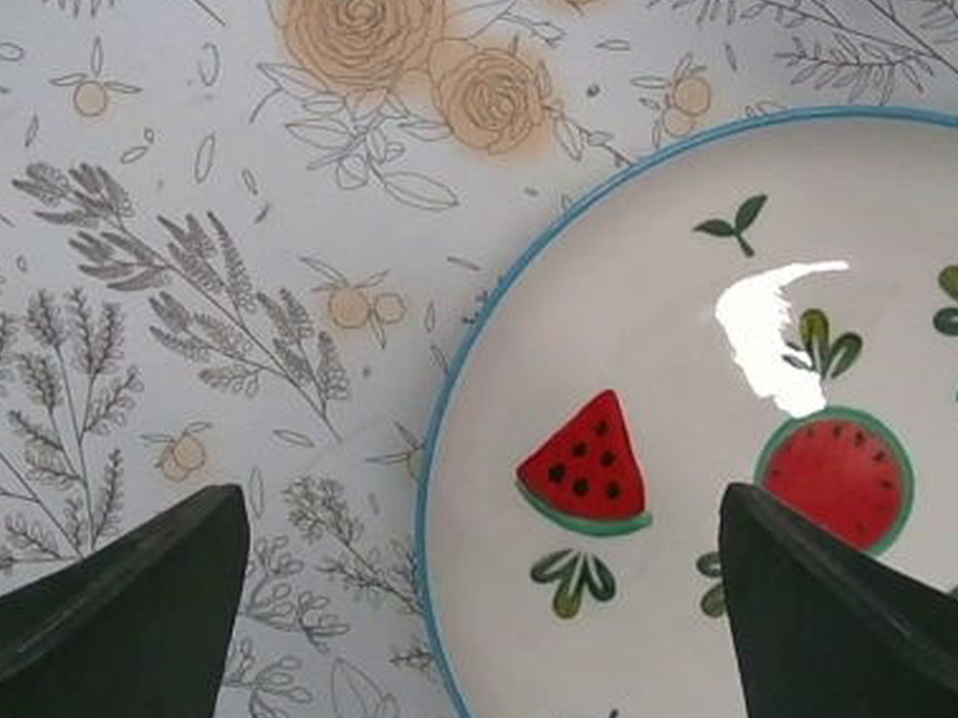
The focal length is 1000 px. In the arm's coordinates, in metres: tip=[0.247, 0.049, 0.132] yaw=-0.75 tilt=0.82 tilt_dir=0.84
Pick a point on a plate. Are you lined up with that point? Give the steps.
Plate: pixel (901, 319)
Going straight down, the gripper lands at: (494, 434)
Offset right in the picture ≈ 0.101 m
Offset up in the picture ≈ 0.028 m
Picture right, in the arm's axes = (cos(yaw), sin(yaw)) = (cos(-0.75), sin(-0.75)) = (0.732, -0.682)
Picture up, in the arm's axes = (-sin(yaw), cos(yaw)) = (0.682, 0.732)
Move = offset right × picture right + offset up × picture up = 0.101 × (0.732, -0.682) + 0.028 × (0.682, 0.732) = (0.093, -0.048) m
Goal = tip + move = (0.247, 0.049) + (0.093, -0.048) = (0.340, 0.001) m
Distance to move = √(0.093² + (-0.048)²) = 0.105 m
Lined up (within 0.02 m)? 0.105 ≥ 0.02, so no
